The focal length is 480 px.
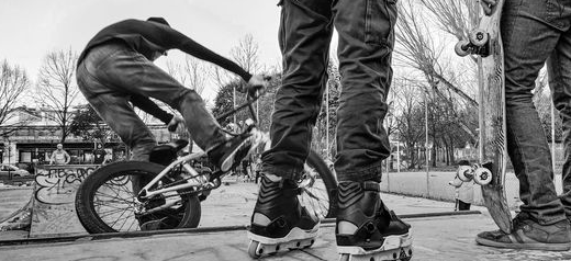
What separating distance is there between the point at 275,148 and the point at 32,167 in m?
33.9

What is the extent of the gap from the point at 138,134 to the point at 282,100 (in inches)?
70.7

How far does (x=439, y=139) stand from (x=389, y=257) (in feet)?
142

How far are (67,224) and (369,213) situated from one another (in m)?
2.95

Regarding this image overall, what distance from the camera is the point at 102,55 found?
10.1 feet

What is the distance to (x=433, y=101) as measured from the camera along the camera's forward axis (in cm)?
1844

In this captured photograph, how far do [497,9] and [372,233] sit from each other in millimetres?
1023

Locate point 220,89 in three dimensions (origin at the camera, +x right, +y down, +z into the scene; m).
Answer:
(-3.33, -2.10, 24.40)

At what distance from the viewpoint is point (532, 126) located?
1.68 m

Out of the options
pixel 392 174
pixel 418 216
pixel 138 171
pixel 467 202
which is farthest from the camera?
pixel 392 174

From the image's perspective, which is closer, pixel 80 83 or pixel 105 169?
pixel 105 169

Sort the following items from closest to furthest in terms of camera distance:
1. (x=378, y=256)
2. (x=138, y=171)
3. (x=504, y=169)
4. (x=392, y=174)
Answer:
(x=378, y=256)
(x=504, y=169)
(x=138, y=171)
(x=392, y=174)

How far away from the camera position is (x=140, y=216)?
2.86 meters

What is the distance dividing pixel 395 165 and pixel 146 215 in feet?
108

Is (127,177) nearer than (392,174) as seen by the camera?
Yes

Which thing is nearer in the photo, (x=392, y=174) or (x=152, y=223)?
(x=152, y=223)

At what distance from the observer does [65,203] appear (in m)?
3.70

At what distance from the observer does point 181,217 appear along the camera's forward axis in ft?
9.70

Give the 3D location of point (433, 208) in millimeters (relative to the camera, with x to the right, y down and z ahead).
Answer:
(2074, 1103, 6716)

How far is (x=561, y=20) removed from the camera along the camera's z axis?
1.69 m

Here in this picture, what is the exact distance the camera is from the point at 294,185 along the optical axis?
1.56 meters

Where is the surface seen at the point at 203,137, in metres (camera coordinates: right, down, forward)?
(-0.51, 0.04, 3.02)

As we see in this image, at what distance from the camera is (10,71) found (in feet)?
85.2
